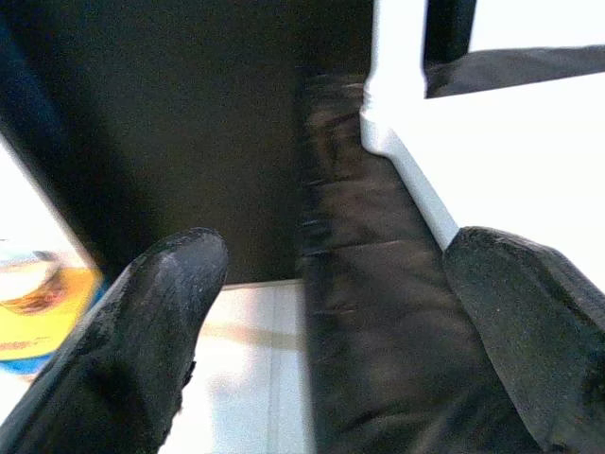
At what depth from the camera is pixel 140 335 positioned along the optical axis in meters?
0.06

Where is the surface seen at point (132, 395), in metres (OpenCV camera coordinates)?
(-0.028, 0.027, 0.062)

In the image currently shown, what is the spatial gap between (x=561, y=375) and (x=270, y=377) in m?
0.93

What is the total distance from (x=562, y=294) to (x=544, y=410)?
0.072ft

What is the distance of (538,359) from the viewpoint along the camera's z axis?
70 millimetres

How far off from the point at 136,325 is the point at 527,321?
0.07 m

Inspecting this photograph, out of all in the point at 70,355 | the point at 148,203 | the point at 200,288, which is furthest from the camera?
the point at 148,203

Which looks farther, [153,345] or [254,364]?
[254,364]

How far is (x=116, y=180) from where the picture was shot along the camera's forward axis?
0.83 meters

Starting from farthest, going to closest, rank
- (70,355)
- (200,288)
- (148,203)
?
(148,203) → (200,288) → (70,355)

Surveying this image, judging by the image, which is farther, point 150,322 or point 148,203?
point 148,203

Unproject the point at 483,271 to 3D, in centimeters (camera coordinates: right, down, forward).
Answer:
(3.9, 1.0, 8.6)

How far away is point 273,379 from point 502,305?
90.8 cm

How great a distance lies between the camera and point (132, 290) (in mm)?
67

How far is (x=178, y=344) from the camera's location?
0.244 feet

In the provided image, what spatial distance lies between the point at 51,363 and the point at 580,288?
8.6 centimetres

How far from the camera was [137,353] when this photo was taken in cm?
6.2

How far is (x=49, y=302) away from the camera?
0.80m

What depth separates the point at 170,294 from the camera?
7.3 centimetres

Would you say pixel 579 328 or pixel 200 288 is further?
pixel 200 288

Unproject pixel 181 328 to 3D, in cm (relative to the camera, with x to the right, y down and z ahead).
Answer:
(-2.5, 2.0, 7.6)

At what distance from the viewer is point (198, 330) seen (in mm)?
87
